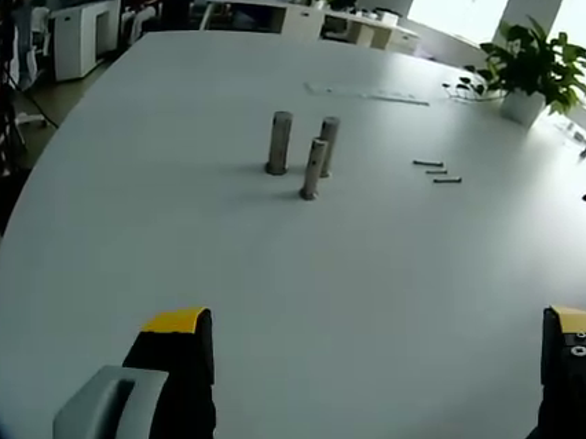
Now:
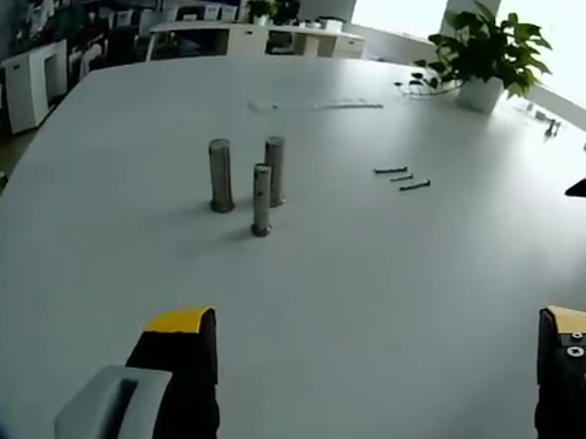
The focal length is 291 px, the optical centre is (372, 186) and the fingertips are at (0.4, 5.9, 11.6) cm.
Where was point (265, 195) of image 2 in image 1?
[318, 165]
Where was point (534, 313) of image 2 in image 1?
[538, 316]
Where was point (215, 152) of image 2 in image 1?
[278, 122]
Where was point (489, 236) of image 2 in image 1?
[508, 239]
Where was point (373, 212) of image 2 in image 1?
[407, 199]
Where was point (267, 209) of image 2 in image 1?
[317, 178]
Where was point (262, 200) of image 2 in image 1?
[314, 169]
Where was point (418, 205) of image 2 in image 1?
[449, 199]
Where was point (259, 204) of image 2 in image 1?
[311, 172]
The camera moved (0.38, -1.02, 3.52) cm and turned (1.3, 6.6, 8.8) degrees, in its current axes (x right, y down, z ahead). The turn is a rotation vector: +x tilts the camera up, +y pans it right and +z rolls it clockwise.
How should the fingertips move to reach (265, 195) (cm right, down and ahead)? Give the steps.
Match in image 1: (318, 165)
Lens distortion: too large to triangulate
Estimated depth ≈ 21.7 cm
Right of the camera ≈ -8.4 cm
Down from the camera ≈ 0.7 cm
From the fingertips = (right, down, depth) − fingertips = (-8.4, 0.7, 21.7) − (0.4, 5.9, 11.6) = (-8.8, -5.2, 10.1) cm
Is that point where the fingertips would close? no
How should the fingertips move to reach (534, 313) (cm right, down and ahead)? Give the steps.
Match in image 1: (538, 316)
Lens distortion: too large to triangulate
Estimated depth ≈ 22.0 cm
Right of the camera ≈ 14.9 cm
Down from the camera ≈ 11.7 cm
From the fingertips = (right, down, depth) − fingertips = (14.9, 11.7, 22.0) − (0.4, 5.9, 11.6) = (14.5, 5.8, 10.4) cm
Is that point where the fingertips would close? no
